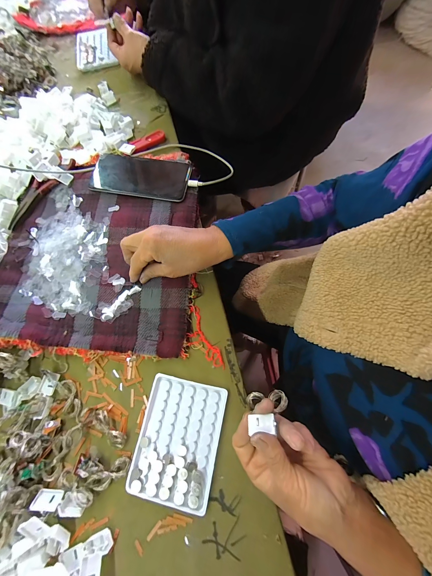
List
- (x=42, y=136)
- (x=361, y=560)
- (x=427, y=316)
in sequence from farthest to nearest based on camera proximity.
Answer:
(x=42, y=136) → (x=361, y=560) → (x=427, y=316)

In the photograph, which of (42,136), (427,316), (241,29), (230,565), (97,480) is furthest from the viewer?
(42,136)

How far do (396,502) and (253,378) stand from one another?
841mm

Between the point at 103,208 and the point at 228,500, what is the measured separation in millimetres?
429

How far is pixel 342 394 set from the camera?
27.7cm

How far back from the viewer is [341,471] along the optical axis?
9.40 inches

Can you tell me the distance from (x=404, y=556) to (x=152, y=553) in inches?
9.47

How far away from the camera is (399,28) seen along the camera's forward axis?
1.607 meters

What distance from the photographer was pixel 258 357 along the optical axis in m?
1.036

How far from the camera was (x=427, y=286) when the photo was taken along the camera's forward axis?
0.630ft

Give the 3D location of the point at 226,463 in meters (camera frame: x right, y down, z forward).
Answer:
(0.012, 0.203, 0.281)

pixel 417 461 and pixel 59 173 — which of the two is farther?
pixel 59 173

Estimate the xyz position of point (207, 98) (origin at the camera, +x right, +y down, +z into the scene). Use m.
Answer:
(-0.015, -0.341, 0.438)

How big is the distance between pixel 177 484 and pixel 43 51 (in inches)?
35.69

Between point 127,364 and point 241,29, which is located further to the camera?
point 241,29

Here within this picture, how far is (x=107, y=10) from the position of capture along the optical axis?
47.9 centimetres

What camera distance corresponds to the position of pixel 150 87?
0.496 m

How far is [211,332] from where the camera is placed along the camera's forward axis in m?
0.332

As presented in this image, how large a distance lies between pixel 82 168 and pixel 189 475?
1.590 feet

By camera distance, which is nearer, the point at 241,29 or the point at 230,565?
the point at 230,565

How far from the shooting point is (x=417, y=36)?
154.7 centimetres

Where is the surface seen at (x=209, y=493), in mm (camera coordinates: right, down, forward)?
(-7, 230, 272)

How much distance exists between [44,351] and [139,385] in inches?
5.15
